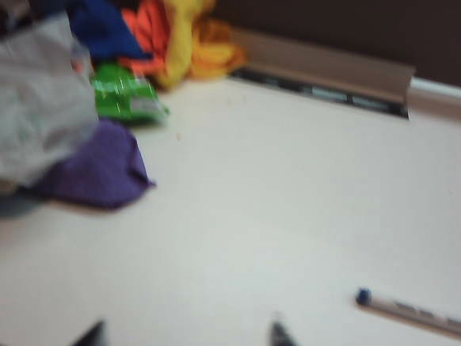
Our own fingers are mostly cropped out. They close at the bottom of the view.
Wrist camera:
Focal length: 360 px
Horizontal alignment with the blue-capped white marker requires moving which way, left or right? Tell me briefly.

Right, no doubt.

